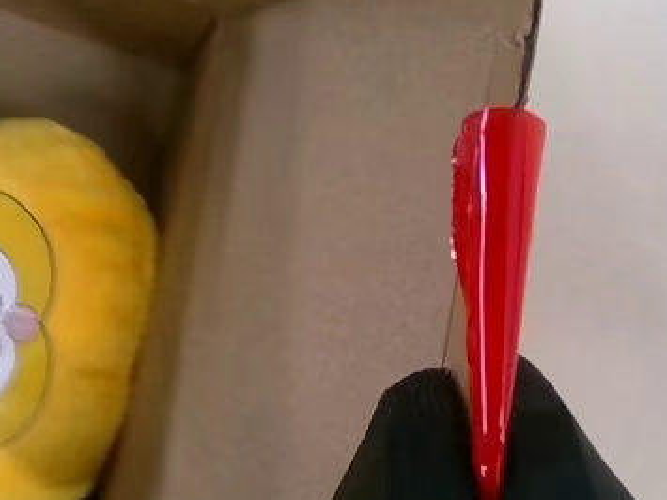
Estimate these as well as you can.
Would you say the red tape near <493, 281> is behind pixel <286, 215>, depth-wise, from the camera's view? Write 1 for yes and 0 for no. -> 0
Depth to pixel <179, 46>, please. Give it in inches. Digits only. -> 8.2
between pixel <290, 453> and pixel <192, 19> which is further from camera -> pixel <192, 19>
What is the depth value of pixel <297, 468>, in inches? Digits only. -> 5.4
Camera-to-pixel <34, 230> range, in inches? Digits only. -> 6.8
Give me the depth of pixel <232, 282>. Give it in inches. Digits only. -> 6.5
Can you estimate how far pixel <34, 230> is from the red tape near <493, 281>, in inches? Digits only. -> 5.1
